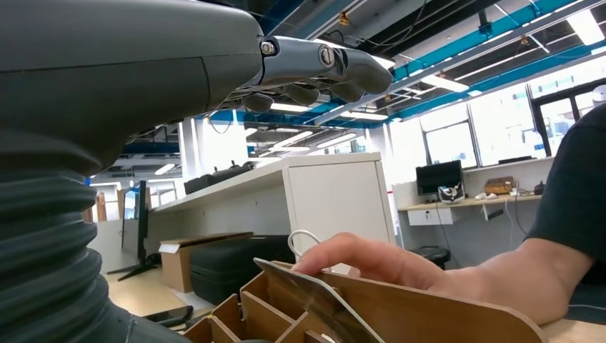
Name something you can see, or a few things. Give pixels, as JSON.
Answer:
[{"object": "card", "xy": [314, 301]}]

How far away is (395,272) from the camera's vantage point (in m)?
0.215

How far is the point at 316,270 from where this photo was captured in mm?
185
